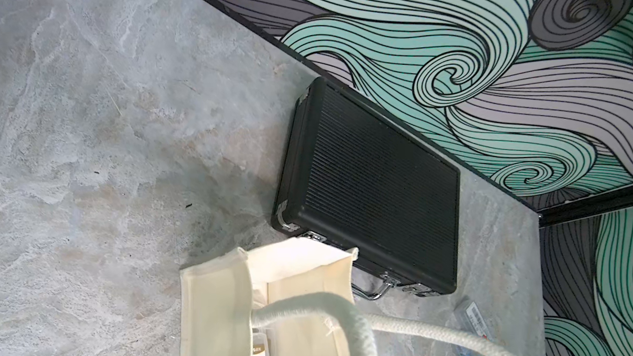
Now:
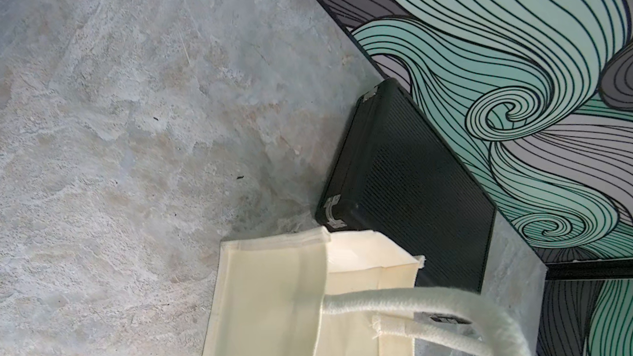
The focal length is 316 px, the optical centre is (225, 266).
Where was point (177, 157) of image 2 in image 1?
[123, 202]
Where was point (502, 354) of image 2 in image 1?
[352, 350]
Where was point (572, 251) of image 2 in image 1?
[561, 192]
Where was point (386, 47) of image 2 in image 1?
[317, 45]
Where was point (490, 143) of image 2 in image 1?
[444, 109]
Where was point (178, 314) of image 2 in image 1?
[149, 347]
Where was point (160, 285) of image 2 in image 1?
[126, 325]
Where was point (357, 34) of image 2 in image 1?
[286, 41]
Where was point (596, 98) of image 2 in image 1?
[531, 44]
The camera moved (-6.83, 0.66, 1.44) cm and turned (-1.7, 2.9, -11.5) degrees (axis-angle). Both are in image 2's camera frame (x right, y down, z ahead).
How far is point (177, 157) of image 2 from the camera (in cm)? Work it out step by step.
In image 1: (123, 202)
Lens distortion: small, but non-square pixels can throw off triangulation
Estimated depth ≈ 35.0 cm
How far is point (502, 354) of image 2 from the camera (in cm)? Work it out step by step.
In image 1: (352, 350)
Lens distortion: small
Without the rotation = (352, 350) rotated by (1.7, -2.9, 11.5) degrees = (315, 360)
Shift in x = 315 - 502 = -187 px
Pixels from centre = 315 - 225 = 90 px
Depth = (focal length * move right - pixels from centre * move ahead) / shift = (316 * (-6.83) - 90 * 1.44) / (-187) = (-2158.28 - 129.6) / (-187) = -2287.88 / (-187) = 12.2 cm
